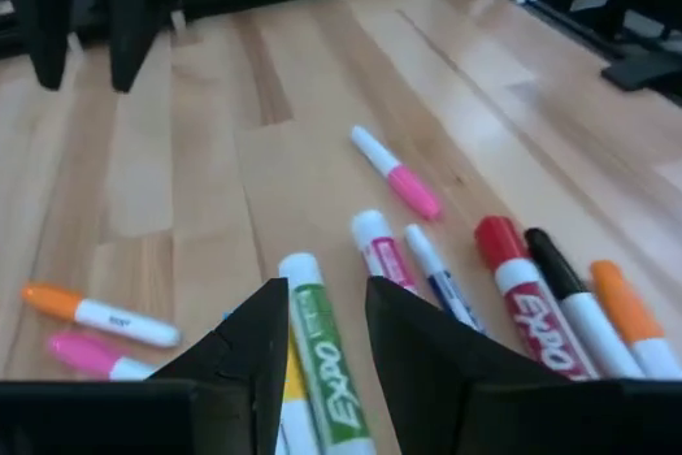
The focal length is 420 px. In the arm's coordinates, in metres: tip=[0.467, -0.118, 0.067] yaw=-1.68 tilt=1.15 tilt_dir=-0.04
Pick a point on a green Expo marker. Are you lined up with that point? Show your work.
Green Expo marker: at (321, 358)
Spot straight below the gripper: (347, 392)
Offset right in the picture ≈ -0.008 m
Offset up in the picture ≈ 0.013 m
Picture right, in the arm's axes = (cos(yaw), sin(yaw)) = (cos(-1.68), sin(-1.68)) = (-0.109, -0.994)
Picture up, in the arm's axes = (-sin(yaw), cos(yaw)) = (0.994, -0.109)
Move = offset right × picture right + offset up × picture up = -0.008 × (-0.109, -0.994) + 0.013 × (0.994, -0.109) = (0.014, 0.007) m
New position = tip + move = (0.467, -0.118) + (0.014, 0.007) = (0.481, -0.111) m
Distance to move = √(0.014² + 0.007²) = 0.016 m
Lined up (within 0.02 m)? 0.016 < 0.02, so yes
